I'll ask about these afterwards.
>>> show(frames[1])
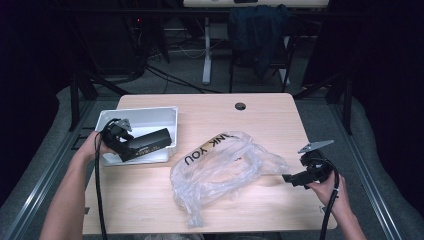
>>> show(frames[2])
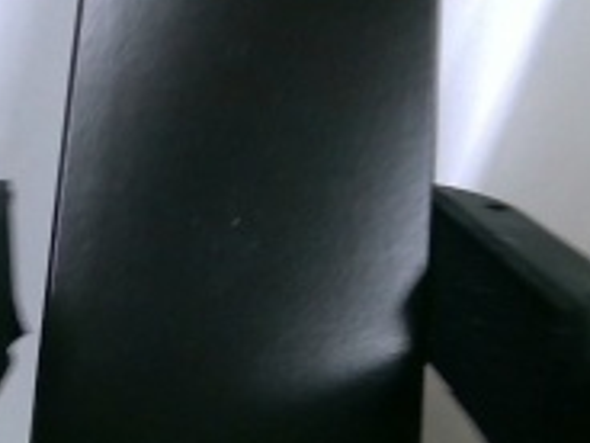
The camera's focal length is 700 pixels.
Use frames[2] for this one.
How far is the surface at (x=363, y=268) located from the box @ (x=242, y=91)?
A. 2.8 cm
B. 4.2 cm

A.

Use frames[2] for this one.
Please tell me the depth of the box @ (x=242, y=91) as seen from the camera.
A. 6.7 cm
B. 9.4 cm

B.

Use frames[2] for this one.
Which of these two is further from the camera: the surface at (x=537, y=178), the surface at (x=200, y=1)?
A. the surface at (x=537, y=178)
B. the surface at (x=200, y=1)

A.

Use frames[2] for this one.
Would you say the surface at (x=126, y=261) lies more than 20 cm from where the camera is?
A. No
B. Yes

A.

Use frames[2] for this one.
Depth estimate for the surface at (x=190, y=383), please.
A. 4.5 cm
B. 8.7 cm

B.

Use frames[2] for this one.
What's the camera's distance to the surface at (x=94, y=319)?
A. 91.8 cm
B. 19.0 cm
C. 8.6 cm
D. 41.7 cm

C.

